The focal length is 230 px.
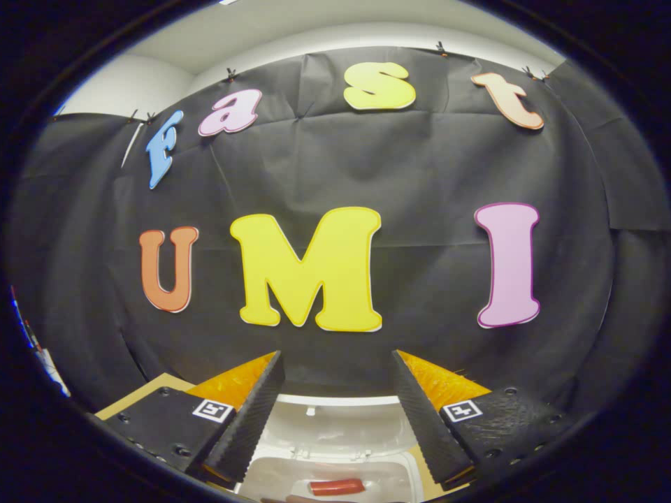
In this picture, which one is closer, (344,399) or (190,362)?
(344,399)

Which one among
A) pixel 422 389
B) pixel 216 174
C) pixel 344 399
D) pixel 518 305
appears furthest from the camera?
pixel 216 174

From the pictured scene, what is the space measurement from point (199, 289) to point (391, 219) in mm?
540

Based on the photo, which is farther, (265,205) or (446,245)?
(265,205)

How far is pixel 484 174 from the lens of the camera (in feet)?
1.295

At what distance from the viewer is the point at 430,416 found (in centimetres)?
6.1

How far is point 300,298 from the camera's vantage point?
49.1cm

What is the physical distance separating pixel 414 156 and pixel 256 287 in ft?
1.664

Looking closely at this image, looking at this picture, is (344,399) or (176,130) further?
(176,130)

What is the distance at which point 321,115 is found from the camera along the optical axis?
483mm

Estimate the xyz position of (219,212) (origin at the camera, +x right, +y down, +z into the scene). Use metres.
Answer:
(-0.308, -0.119, 0.528)

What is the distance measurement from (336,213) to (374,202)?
0.084 metres

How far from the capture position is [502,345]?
382 mm

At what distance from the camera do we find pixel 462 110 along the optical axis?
395 mm

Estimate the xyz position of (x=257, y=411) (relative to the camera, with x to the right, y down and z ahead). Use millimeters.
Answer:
(-40, 90, 79)

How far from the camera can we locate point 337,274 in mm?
474

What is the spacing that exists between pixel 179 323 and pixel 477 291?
0.821 m

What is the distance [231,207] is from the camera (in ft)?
1.708

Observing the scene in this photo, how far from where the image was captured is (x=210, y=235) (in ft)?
1.743

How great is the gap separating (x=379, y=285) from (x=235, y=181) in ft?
1.517

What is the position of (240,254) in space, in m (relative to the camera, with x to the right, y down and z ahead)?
(-0.233, 0.007, 0.516)

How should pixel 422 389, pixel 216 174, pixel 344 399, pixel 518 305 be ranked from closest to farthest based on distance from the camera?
1. pixel 422 389
2. pixel 518 305
3. pixel 344 399
4. pixel 216 174

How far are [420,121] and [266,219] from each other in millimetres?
467
